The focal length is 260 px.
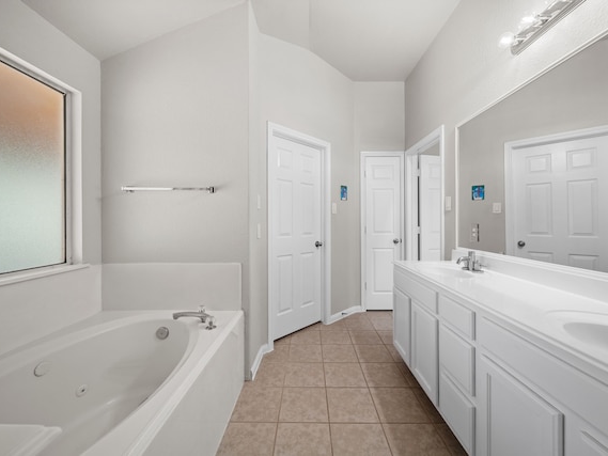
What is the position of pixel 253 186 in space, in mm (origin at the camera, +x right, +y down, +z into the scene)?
(-376, -316, 1970)

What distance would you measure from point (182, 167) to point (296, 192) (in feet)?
3.57

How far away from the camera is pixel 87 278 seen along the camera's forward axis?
5.78ft

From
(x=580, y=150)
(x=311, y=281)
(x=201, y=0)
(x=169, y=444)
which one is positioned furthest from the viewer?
(x=311, y=281)

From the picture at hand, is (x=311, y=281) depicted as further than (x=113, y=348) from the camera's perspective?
Yes

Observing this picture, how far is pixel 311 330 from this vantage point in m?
2.69

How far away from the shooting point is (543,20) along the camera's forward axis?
1.21m

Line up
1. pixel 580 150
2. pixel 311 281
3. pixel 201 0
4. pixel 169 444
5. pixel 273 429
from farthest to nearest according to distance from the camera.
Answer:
1. pixel 311 281
2. pixel 201 0
3. pixel 273 429
4. pixel 580 150
5. pixel 169 444

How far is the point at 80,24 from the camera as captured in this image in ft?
5.14

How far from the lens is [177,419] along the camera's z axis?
92cm

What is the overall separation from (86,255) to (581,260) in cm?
279

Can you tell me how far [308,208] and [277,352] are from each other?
4.59 ft

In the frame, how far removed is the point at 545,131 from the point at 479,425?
1.40m

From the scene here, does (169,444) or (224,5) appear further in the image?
(224,5)

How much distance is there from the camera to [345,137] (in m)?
3.04

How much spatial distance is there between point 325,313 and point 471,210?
1.75 m

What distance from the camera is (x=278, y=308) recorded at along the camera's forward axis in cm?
247

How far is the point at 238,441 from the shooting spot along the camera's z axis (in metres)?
1.35

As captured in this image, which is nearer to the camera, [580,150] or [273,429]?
[580,150]

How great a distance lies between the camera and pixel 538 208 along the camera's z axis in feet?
4.33

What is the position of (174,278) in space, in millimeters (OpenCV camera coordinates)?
(-916, 358, 1861)

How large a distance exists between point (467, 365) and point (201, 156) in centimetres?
197

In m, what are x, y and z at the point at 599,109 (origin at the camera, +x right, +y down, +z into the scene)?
(1.20, -0.48, 1.03)
